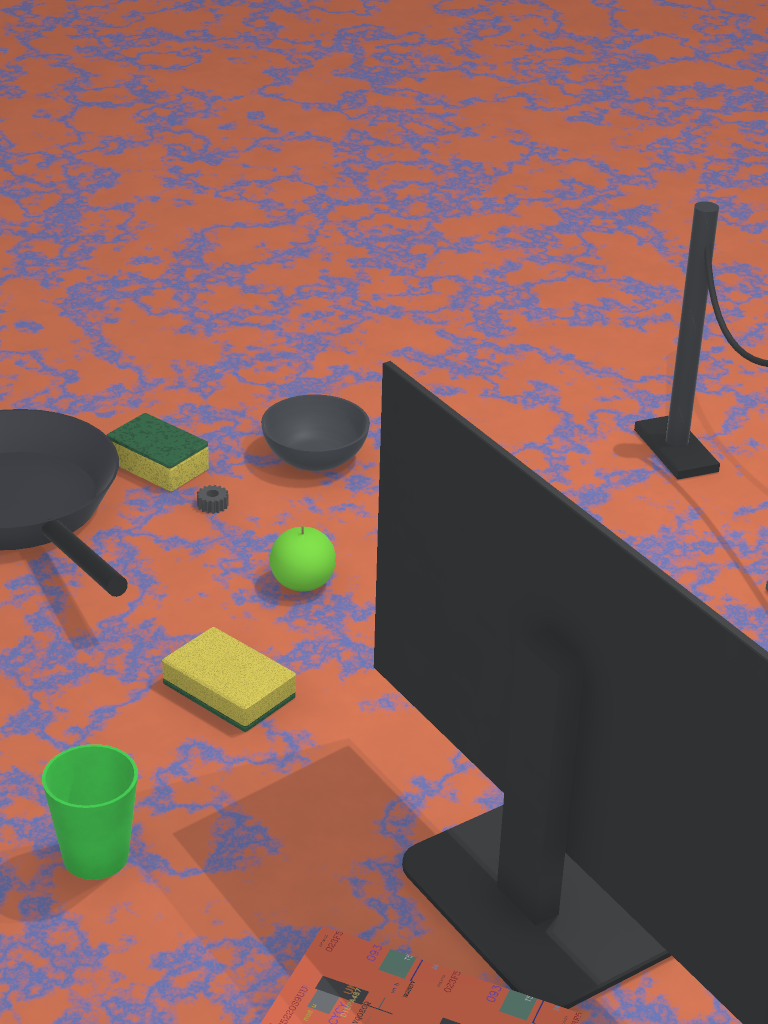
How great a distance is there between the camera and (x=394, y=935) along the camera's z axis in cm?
171.6

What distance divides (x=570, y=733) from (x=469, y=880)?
21.9cm

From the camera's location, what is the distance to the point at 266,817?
1.83m

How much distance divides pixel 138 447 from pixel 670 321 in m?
0.76

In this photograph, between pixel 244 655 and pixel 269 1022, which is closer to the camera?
pixel 269 1022

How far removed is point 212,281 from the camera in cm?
268.3

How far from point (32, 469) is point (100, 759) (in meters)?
0.60

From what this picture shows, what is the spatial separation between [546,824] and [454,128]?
1.69 m

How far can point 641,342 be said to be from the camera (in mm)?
2577

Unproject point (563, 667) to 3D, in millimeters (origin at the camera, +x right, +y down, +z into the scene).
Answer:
(139, 120, 1573)

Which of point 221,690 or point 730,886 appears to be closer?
point 730,886

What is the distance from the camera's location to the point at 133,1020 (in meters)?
1.63

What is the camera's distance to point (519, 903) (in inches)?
68.04

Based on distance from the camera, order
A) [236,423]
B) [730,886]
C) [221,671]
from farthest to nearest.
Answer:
[236,423]
[221,671]
[730,886]

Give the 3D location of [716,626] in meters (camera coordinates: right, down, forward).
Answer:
(0.232, 0.080, 1.420)

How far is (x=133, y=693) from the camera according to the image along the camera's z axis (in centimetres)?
197.3

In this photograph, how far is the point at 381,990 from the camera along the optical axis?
1.64 metres
